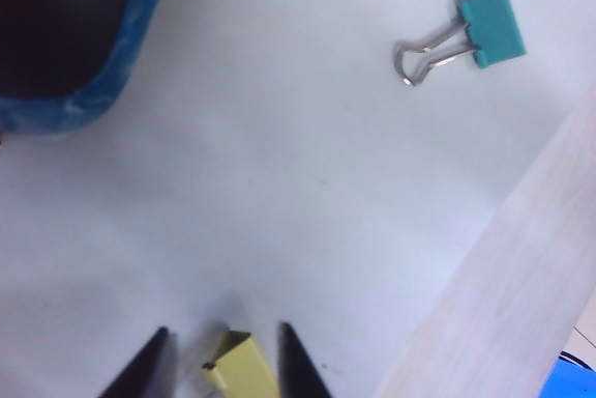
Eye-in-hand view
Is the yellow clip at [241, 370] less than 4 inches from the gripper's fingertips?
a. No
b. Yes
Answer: b
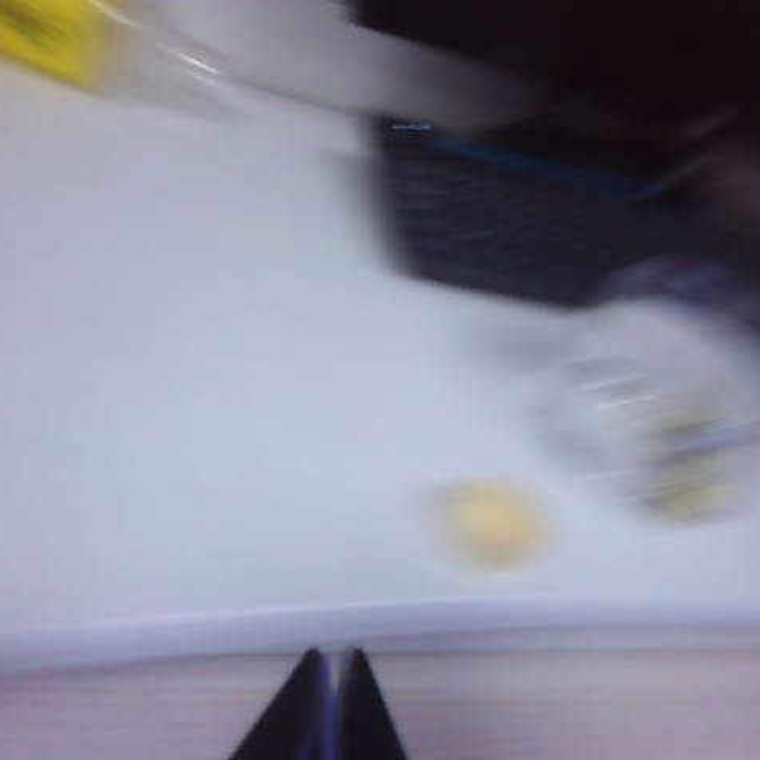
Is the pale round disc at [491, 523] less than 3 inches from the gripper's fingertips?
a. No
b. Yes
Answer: a
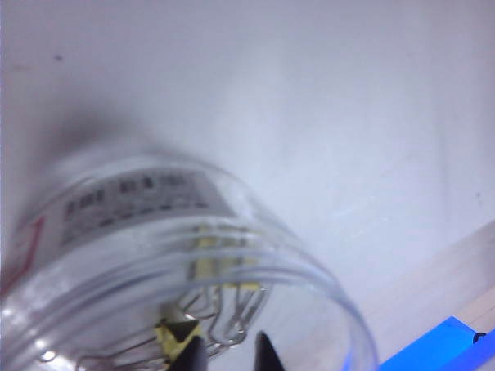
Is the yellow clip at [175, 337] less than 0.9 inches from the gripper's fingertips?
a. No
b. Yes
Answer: a
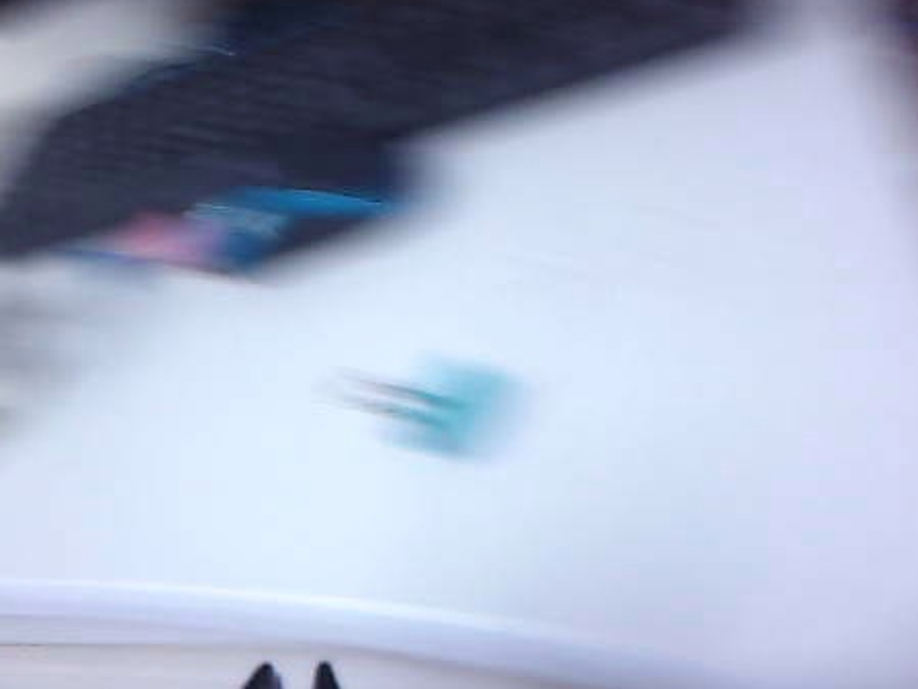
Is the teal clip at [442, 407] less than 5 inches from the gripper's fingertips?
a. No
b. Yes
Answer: a
